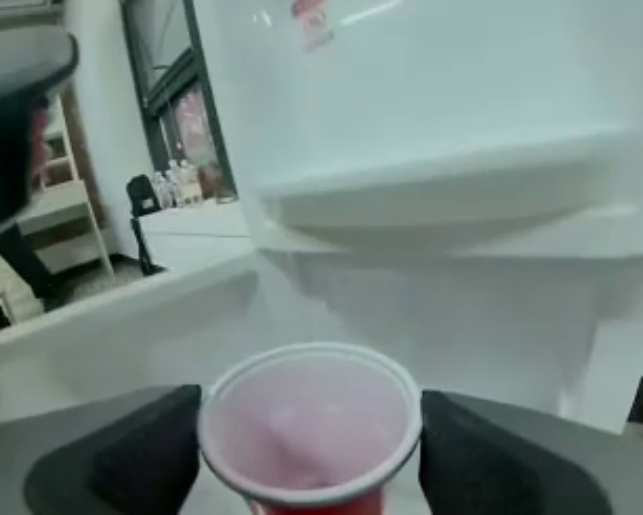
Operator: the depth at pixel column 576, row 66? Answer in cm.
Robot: Close to 11.4 centimetres.
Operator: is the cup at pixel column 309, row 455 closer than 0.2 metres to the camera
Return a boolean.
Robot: true
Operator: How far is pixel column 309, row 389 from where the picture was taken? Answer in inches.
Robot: Roughly 3.8 inches.
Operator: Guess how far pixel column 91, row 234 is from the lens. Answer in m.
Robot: About 2.413 metres from the camera.
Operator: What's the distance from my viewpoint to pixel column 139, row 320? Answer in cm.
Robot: 23.3 centimetres or so.
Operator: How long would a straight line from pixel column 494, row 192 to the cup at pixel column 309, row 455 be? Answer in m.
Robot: I'd say 0.138 metres.
